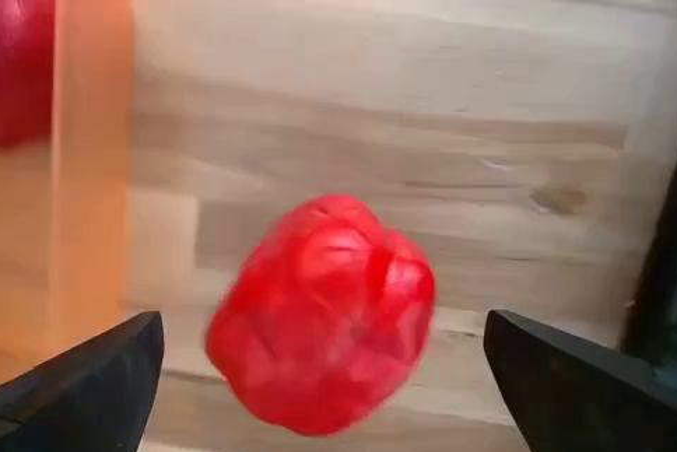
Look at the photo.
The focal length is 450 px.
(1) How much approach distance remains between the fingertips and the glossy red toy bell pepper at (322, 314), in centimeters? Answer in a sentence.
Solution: In the gripper's forward direction, the gap from the tips to the glossy red toy bell pepper at (322, 314) measures 3.1 cm.
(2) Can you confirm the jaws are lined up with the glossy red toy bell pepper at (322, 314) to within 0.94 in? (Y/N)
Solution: Y
